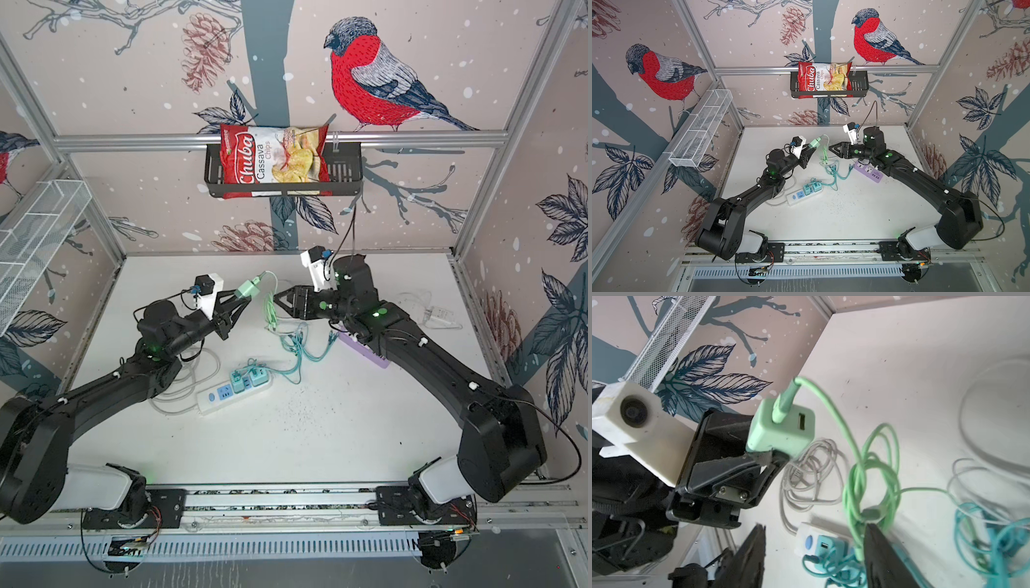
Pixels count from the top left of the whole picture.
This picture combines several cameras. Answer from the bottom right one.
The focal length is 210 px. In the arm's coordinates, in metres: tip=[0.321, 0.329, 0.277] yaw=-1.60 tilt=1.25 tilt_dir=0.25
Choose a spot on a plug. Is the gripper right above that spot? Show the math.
Plug: pixel (781, 429)
Going straight down, the gripper lands at: (953, 569)
Gap right in the image ≈ -0.020 m
Gap up in the image ≈ 0.057 m
Image right, in the arm's axes = (cos(yaw), sin(yaw)) = (cos(-1.60), sin(-1.60)) = (-0.029, -1.000)
Image up, in the arm's axes = (-sin(yaw), cos(yaw)) = (1.000, -0.029)
Move = gap right * image right + gap up * image up = -0.020 * (-0.029, -1.000) + 0.057 * (1.000, -0.029) = (0.058, 0.018) m
Target = tip + move = (0.321, 0.329) + (0.058, 0.018) = (0.379, 0.347) m
Distance to move = sqrt(0.058^2 + 0.018^2) = 0.061 m
Lined up (within 0.02 m)? 0.061 >= 0.02, so no
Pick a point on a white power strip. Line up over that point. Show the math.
White power strip: pixel (808, 541)
Going straight down, the gripper lands at: (953, 569)
Gap right in the image ≈ -0.208 m
Gap up in the image ≈ 0.048 m
Image right, in the arm's axes = (cos(yaw), sin(yaw)) = (cos(-1.60), sin(-1.60)) = (-0.029, -1.000)
Image up, in the arm's axes = (-sin(yaw), cos(yaw)) = (1.000, -0.029)
Move = gap right * image right + gap up * image up = -0.208 * (-0.029, -1.000) + 0.048 * (1.000, -0.029) = (0.054, 0.207) m
Target = tip + move = (0.321, 0.329) + (0.054, 0.207) = (0.375, 0.536) m
Distance to move = sqrt(0.054^2 + 0.207^2) = 0.214 m
Already lined up (within 0.02 m)? 0.214 >= 0.02, so no
